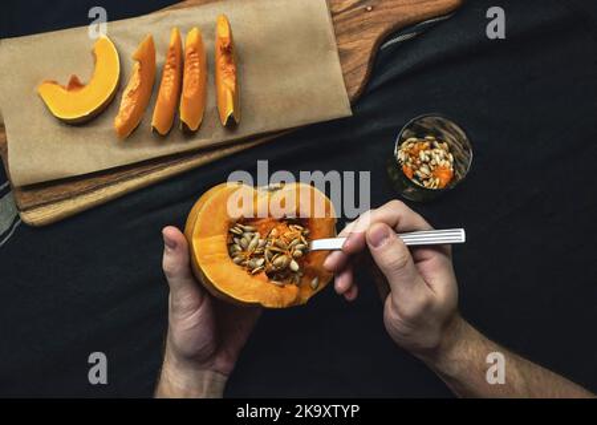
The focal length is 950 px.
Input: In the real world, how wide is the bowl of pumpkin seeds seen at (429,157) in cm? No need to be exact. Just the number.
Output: 8
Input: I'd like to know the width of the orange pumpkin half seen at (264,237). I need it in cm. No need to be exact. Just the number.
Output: 13
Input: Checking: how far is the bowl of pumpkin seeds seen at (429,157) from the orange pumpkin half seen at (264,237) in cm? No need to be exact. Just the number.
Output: 22
